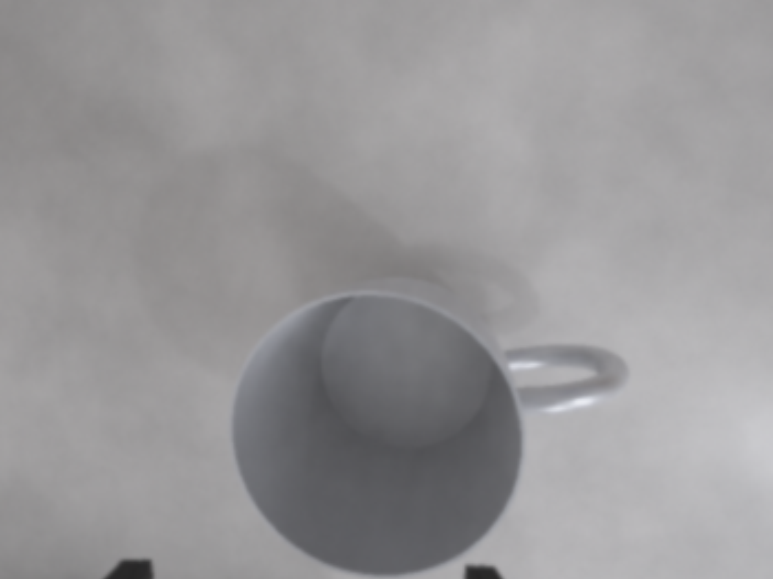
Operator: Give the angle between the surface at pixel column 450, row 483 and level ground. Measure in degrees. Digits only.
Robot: 85
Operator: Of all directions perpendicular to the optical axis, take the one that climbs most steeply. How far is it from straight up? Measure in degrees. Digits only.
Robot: 79
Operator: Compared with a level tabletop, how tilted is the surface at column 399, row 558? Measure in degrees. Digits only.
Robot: 89
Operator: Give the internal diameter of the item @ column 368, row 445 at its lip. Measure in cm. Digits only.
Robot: 9.6
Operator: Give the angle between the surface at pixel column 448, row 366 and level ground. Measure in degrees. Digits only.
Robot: 0
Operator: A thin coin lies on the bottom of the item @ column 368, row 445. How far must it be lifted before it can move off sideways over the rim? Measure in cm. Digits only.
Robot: 9.8
